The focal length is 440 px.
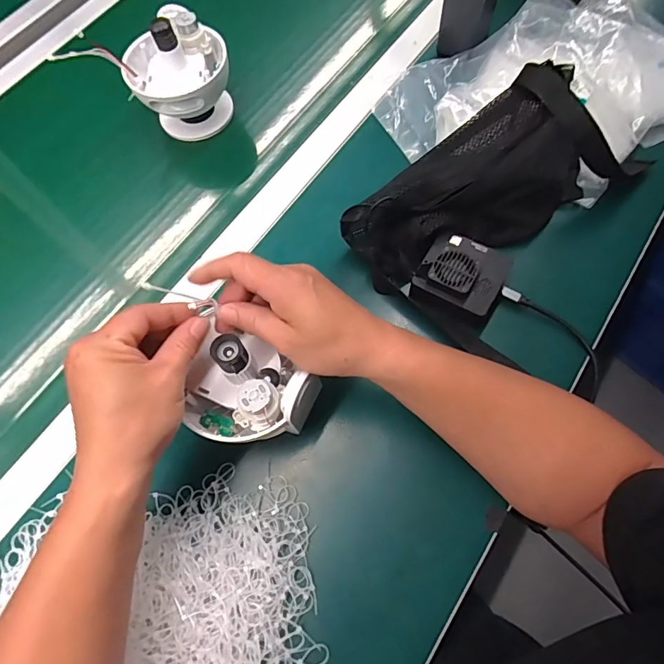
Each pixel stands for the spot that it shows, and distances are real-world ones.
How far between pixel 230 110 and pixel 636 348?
39.80 inches

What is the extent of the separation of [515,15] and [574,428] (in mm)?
492

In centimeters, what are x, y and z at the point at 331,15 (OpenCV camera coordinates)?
(-0.1, -42.9, 60.4)

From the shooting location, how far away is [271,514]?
376mm

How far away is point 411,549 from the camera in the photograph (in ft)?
1.218

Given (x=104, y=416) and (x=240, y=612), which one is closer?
(x=104, y=416)

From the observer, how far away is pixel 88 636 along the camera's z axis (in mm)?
253

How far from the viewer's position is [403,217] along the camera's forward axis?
16.67 inches

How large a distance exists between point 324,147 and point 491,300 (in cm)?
27.1

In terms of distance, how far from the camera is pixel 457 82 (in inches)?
20.56

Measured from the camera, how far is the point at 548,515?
33.5 centimetres

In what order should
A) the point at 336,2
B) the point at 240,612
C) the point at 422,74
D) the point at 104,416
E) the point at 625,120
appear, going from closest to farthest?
1. the point at 104,416
2. the point at 240,612
3. the point at 625,120
4. the point at 422,74
5. the point at 336,2

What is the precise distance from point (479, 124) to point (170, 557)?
1.552 feet

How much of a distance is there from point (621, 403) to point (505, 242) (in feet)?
3.208

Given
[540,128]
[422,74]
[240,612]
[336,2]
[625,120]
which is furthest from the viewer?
[336,2]

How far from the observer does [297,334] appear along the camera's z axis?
0.999 feet

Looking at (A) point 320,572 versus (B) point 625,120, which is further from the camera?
(B) point 625,120

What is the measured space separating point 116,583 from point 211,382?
14.6 centimetres

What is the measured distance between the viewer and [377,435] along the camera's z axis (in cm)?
40.1

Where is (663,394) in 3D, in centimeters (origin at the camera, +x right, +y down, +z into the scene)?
(79.8, 15.0, 105.6)

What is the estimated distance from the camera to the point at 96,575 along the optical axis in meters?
0.256

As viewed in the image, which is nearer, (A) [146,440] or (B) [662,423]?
(A) [146,440]

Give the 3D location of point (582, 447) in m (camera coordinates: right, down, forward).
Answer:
(0.177, 0.082, 0.311)
